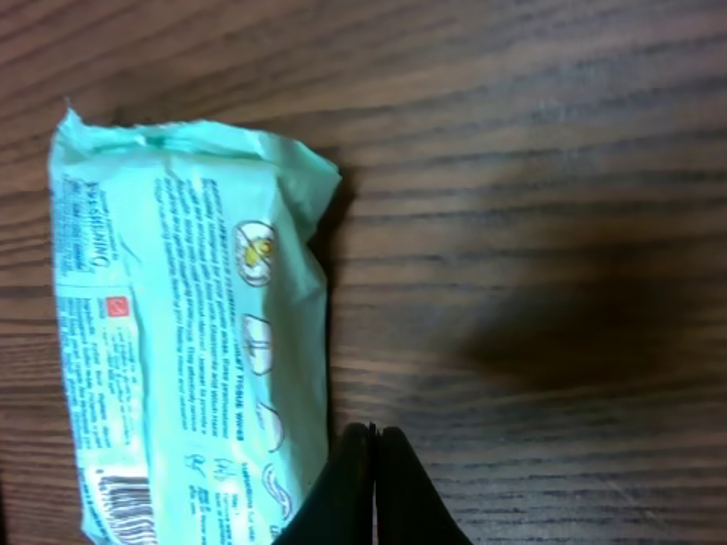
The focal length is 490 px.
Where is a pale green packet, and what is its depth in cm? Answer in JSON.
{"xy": [193, 199], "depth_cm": 10.3}
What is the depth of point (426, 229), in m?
0.116
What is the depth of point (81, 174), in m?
0.112
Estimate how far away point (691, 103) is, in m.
0.096
